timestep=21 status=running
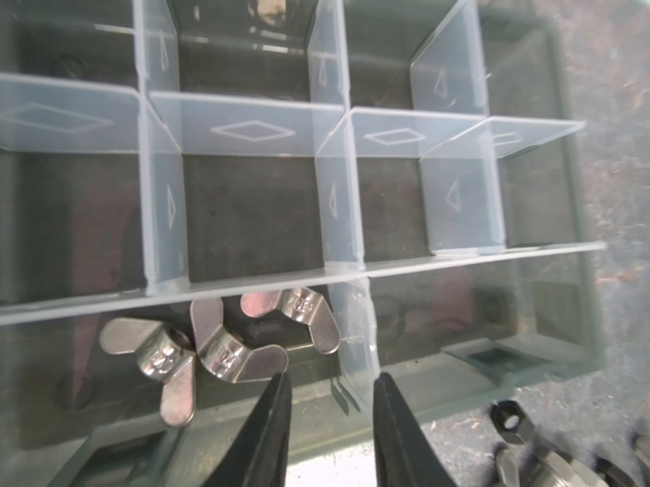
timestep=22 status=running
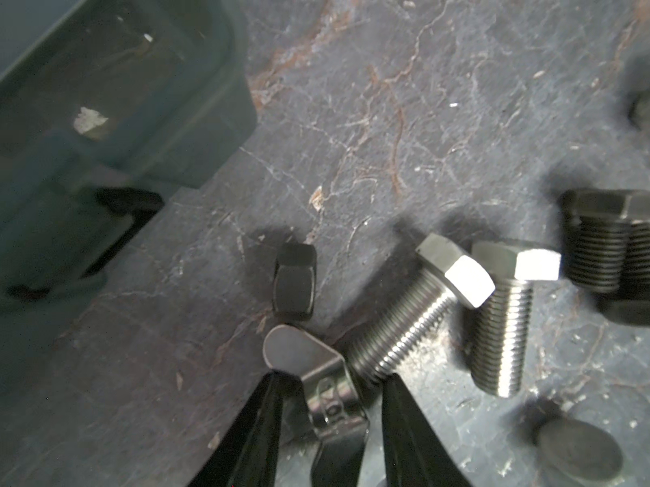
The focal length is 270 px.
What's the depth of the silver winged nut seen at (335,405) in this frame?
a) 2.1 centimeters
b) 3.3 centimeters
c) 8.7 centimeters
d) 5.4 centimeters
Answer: c) 8.7 centimeters
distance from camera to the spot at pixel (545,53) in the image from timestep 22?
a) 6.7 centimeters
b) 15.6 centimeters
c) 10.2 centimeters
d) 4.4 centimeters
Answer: c) 10.2 centimeters
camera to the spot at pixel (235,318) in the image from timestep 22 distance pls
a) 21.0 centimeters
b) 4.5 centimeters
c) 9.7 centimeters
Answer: c) 9.7 centimeters
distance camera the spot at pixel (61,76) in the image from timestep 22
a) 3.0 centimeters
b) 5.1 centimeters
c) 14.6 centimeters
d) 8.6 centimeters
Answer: d) 8.6 centimeters
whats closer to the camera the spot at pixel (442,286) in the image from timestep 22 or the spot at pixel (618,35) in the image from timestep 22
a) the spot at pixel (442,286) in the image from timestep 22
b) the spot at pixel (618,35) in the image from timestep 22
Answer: a) the spot at pixel (442,286) in the image from timestep 22
